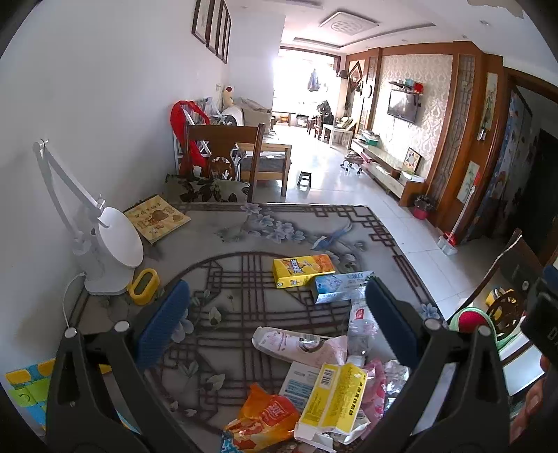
Checking the pink-white carton seen at column 296, row 345 against the wooden chair, the one with less depth is the pink-white carton.
Checking the yellow carton seen at column 331, row 397 against the yellow box seen at column 302, row 270, the one with less depth is the yellow carton.
Checking the patterned table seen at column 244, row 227 against the blue-white box seen at column 340, row 286, the one with less depth is the blue-white box.
Checking the white desk lamp against the picture book, the one with less depth is the white desk lamp.
Side to side, the width of the yellow box seen at column 302, row 270 is about sixty-five millimetres.
